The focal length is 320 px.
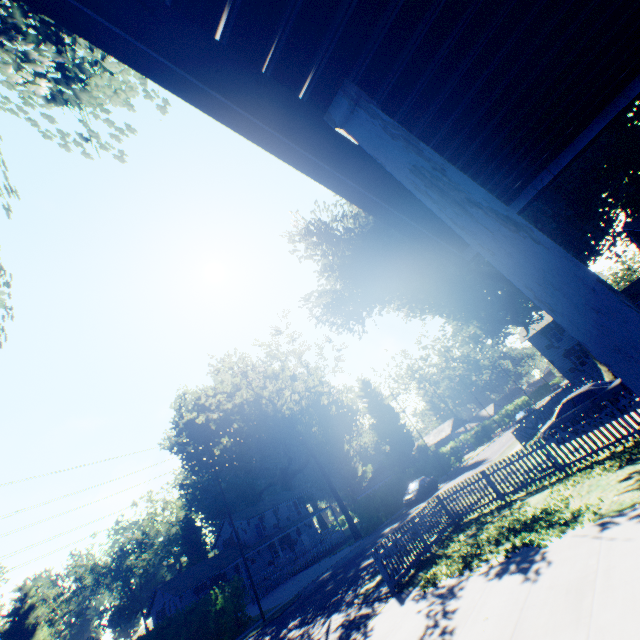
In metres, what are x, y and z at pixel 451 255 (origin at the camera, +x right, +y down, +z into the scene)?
(1.72, -0.84, 4.18)

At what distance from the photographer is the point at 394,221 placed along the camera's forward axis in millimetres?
3686

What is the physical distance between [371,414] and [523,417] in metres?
22.2

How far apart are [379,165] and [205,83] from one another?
1749mm

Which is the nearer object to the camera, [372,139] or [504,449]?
[372,139]

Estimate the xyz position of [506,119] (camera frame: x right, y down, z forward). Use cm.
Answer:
(161, -173, 276)

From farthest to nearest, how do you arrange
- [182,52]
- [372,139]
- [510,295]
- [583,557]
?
[510,295], [583,557], [182,52], [372,139]

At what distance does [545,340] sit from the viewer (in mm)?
40000

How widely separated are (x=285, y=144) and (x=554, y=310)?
8.67ft

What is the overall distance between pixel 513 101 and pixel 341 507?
37867 millimetres

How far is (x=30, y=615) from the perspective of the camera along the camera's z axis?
42.6 metres

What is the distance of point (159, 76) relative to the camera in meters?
2.46

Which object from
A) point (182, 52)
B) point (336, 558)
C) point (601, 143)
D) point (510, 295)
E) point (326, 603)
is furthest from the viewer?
point (510, 295)

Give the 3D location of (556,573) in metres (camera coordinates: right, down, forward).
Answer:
(4.29, 4.60, 5.81)

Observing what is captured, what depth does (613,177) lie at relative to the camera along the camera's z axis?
71.7 feet

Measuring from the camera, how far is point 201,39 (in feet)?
8.04

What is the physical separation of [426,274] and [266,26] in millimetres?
27689

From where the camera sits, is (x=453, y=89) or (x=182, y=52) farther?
(x=182, y=52)

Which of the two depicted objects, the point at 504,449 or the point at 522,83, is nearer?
the point at 522,83

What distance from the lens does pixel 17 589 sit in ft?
137

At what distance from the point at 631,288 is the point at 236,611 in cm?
5000

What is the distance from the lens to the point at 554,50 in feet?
8.00

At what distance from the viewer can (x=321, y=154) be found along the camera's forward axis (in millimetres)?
3168
